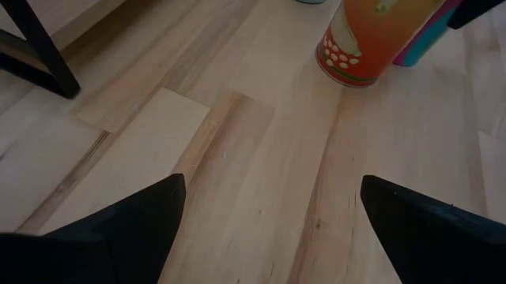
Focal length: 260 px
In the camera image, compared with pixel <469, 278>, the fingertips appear higher.
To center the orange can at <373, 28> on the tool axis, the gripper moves 7.2 cm to the right and 7.1 cm up.
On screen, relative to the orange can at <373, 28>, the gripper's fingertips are lower.
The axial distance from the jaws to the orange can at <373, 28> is 9.7 cm.
